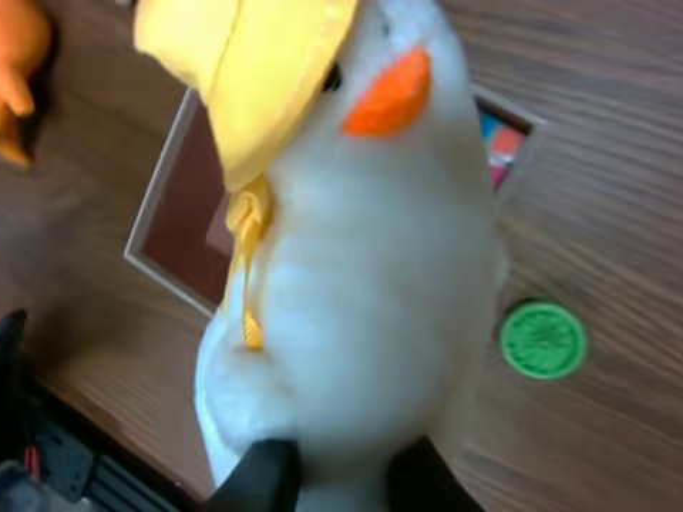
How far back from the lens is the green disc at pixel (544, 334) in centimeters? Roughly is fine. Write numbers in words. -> Thirty centimetres
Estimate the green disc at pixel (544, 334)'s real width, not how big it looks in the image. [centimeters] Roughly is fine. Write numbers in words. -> Five centimetres
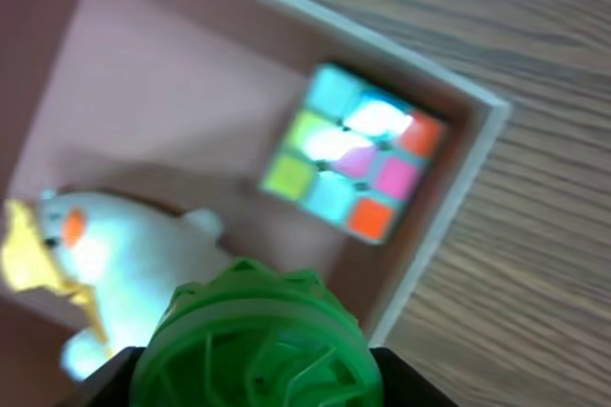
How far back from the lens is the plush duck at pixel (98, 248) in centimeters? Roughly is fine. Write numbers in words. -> Eighteen centimetres
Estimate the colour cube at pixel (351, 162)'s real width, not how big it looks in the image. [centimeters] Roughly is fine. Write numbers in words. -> Six centimetres
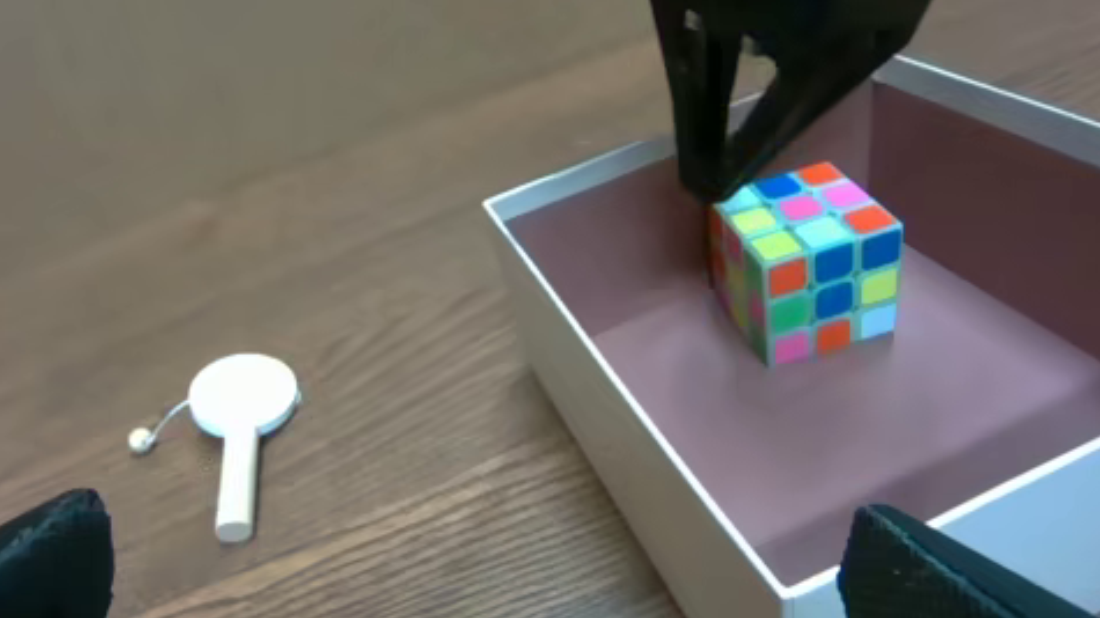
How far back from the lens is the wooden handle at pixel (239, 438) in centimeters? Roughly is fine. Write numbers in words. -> Thirty-three centimetres
